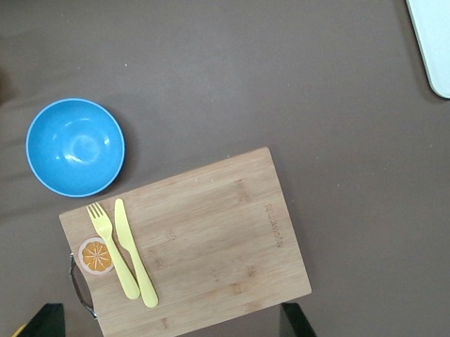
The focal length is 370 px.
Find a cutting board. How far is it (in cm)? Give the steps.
Pixel: (213, 230)
Opposite edges: (88, 283), (290, 219)
Span in the image = √((290 - 88)² + (283 - 219)²) = 212 px
Real span ≈ 31.9 cm
Distance = focal length × real span / span in the image = 370 × 31.9 / 212 = 55.7 cm
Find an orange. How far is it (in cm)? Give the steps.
Pixel: (95, 259)
Opposite edges: (88, 239), (100, 274)
Span in the image = √((100 - 88)² + (274 - 239)²) = 37 px
Real span ≈ 5.6 cm
Distance = focal length × real span / span in the image = 370 × 5.6 / 37 = 56.0 cm
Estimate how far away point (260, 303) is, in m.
0.56
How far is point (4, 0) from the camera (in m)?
0.53
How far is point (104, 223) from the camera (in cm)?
53.9
